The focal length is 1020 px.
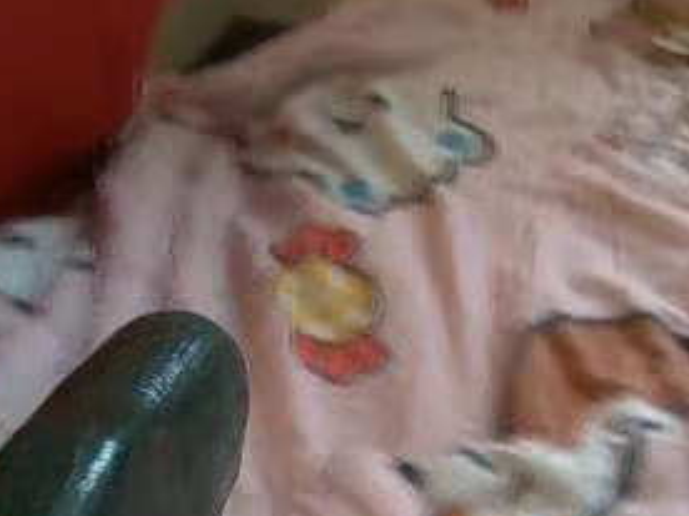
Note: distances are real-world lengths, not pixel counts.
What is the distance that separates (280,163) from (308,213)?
70mm

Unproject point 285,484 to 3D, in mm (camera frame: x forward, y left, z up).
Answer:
(472, 28, -107)

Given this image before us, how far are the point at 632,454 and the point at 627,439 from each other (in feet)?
0.03

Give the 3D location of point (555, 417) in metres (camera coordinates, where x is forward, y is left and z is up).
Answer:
(0.518, -0.110, -0.085)

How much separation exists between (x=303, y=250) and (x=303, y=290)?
0.04 metres

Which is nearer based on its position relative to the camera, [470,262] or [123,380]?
[123,380]

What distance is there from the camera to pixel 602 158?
0.73 metres

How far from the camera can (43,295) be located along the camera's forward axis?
1.777 ft

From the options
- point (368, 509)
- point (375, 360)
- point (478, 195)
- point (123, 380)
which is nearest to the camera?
point (123, 380)

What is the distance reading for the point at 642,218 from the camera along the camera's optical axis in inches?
26.39

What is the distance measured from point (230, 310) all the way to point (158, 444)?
0.50 metres

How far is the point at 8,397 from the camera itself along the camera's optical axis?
18.09 inches

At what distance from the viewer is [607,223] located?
0.67 m

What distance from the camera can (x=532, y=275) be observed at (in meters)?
0.62

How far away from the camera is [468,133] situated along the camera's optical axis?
0.76 meters

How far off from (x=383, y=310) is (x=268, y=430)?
0.385 ft

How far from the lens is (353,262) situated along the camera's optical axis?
2.047 ft

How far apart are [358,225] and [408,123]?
0.13 metres

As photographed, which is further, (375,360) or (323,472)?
(375,360)

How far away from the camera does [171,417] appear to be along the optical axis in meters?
0.09

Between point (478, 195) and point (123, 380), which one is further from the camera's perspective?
point (478, 195)

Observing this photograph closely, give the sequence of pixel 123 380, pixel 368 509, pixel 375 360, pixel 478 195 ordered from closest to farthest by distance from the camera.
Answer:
pixel 123 380, pixel 368 509, pixel 375 360, pixel 478 195

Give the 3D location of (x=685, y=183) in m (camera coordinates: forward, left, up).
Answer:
(0.712, -0.246, 0.055)
